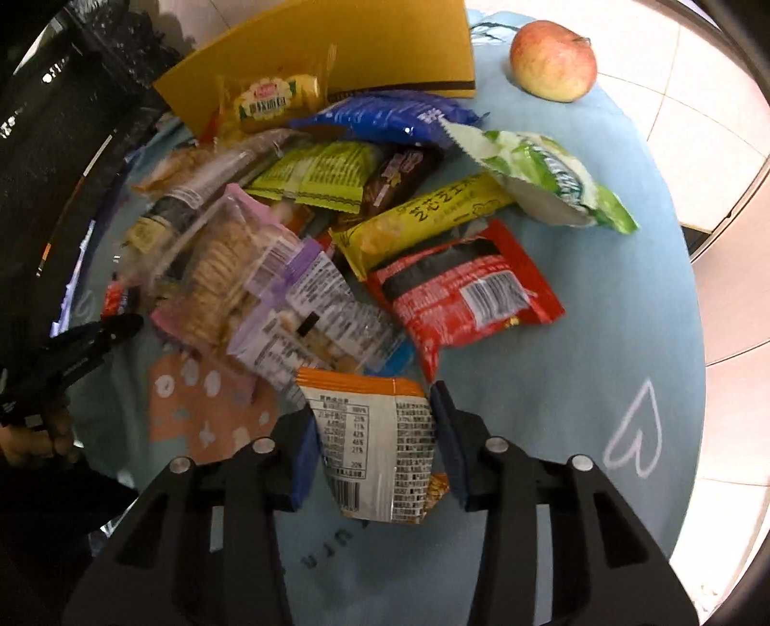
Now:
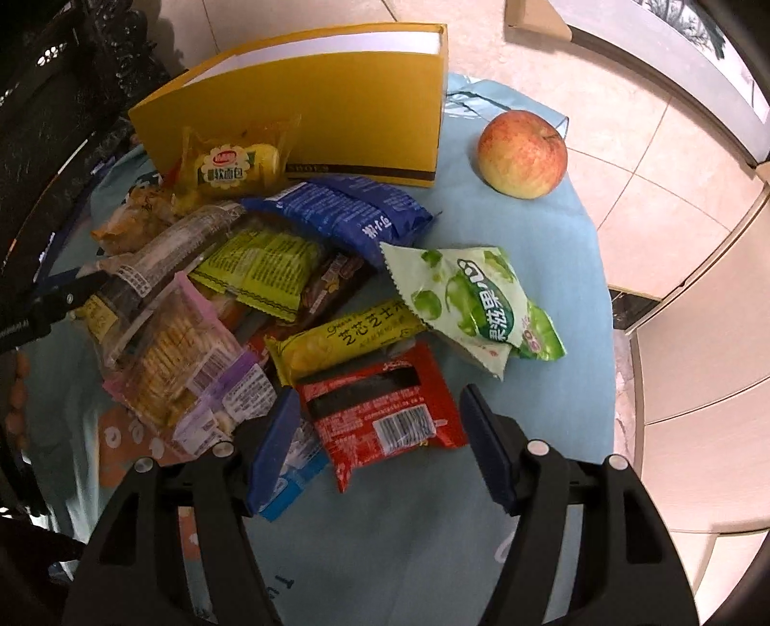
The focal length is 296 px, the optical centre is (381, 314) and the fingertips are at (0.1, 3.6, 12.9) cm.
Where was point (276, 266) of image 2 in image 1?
[334, 165]
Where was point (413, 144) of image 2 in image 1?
[448, 56]
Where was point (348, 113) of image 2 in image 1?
[380, 36]
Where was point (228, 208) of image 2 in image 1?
[275, 132]
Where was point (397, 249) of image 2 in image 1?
[458, 126]
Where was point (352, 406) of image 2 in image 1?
[434, 277]
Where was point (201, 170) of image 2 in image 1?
[242, 106]
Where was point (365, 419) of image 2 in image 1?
[450, 287]
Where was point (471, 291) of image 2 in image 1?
[536, 159]
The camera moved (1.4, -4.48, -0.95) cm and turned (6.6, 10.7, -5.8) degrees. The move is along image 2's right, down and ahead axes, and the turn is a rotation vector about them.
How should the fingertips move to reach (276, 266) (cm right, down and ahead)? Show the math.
Same point in image 1: (334, 165)
Lens distortion: too large to triangulate
Depth: about 17.2 cm
Right of the camera: about -6.4 cm
Down from the camera: about -3.0 cm
From the fingertips = (right, down, depth) - fingertips = (-6.4, -3.0, 17.2) - (0.1, 3.6, 12.9) = (-6.5, -6.6, 4.3) cm
Is that point where the fingertips would close? no
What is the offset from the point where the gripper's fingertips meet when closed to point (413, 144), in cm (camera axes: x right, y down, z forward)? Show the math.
Same point in image 1: (448, 56)
Lens distortion: too large to triangulate
Depth: about 19.7 cm
Right of the camera: about 2.4 cm
Down from the camera: about -12.9 cm
From the fingertips = (right, down, depth) - fingertips = (2.4, -12.9, 19.7) - (0.1, 3.6, 12.9) = (2.3, -16.5, 6.8) cm
Is that point where the fingertips would close? no
